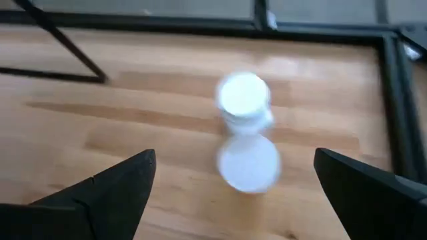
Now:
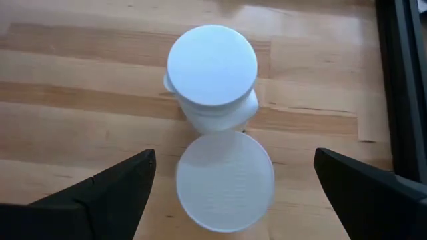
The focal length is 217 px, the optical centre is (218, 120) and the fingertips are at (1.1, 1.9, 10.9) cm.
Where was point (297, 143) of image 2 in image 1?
[308, 154]
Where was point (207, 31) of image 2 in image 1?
[239, 74]
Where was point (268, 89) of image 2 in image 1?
[288, 115]
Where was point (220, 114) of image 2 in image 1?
[247, 123]
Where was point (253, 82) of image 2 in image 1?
[267, 103]
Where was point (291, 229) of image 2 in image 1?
[304, 219]
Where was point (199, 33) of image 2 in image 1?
[236, 76]
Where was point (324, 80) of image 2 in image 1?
[332, 109]
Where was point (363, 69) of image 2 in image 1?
[365, 101]
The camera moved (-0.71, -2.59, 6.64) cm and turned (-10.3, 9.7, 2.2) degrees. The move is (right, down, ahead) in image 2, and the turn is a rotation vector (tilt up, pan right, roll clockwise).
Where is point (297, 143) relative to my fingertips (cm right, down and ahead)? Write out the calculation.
Same point in image 1: (308, 154)
Lens distortion: small
Corrected for the turn = (308, 154) rotated by (10.3, -9.7, -2.2) degrees = (267, 111)
Parallax in y = 111 − 143 = -32 px
Pixels from centre = 111 − 120 = -9 px
Depth = (focal length × move down − pixels from centre × move ahead) / parallax = (217 × (-2.59) − (-9) × 6.64) / (-32) = (-562.03 − (-59.76)) / (-32) = -502.27 / (-32) = 15.7 cm
Right of the camera = (x − centre x) × depth / focal length = (297 − 218) × 15.7 / 217 = 5.7 cm
Down from the camera = (y − centre y) × depth / focal length = (143 − 120) × 15.7 / 217 = 1.7 cm
From the fingertips = (right, down, depth) − fingertips = (5.7, 1.7, 15.7) − (1.1, 1.9, 10.9) = (4.6, -0.2, 4.8) cm
Would closing now pinch that exact spot? no
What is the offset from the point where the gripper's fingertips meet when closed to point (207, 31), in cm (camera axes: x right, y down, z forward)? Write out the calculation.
Same point in image 1: (239, 74)
Lens distortion: small
Corrected for the turn = (239, 74) rotated by (10.3, -9.7, -2.2) degrees = (200, 31)
Parallax in x = 200 − 207 = -7 px, too small to triangulate
Depth by eye ≈ 9.7 cm
Right of the camera = (x − centre x) × depth / focal length = (207 − 218) × 9.7 / 217 = -0.5 cm
Down from the camera = (y − centre y) × depth / focal length = (31 − 120) × 9.7 / 217 = -4.0 cm
From the fingertips = (right, down, depth) − fingertips = (-0.5, -4.0, 9.7) − (1.1, 1.9, 10.9) = (-1.6, -5.9, -1.2) cm
Would closing now pinch that exact spot? no
